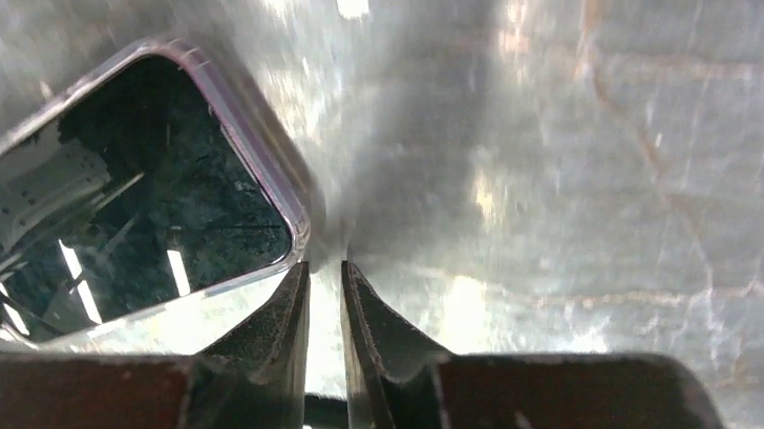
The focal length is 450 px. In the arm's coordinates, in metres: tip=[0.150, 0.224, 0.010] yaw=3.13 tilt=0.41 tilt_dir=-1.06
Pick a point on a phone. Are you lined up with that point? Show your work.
Phone: pixel (127, 209)
Where the gripper would land: (327, 267)
Offset right in the image: about -0.065 m
Offset up in the image: about 0.019 m
Image right, in the arm's axes = (cos(yaw), sin(yaw)) = (cos(3.13), sin(3.13)) = (-1.000, 0.012)
Image up, in the arm's axes = (-sin(yaw), cos(yaw)) = (-0.012, -1.000)
Move = offset right * image right + offset up * image up = -0.065 * (-1.000, 0.012) + 0.019 * (-0.012, -1.000) = (0.065, -0.020) m
Goal = tip + move = (0.150, 0.224) + (0.065, -0.020) = (0.215, 0.204) m
Length of the move = sqrt(0.065^2 + (-0.020)^2) = 0.068 m
Lined up (within 0.02 m)? 0.068 >= 0.02, so no
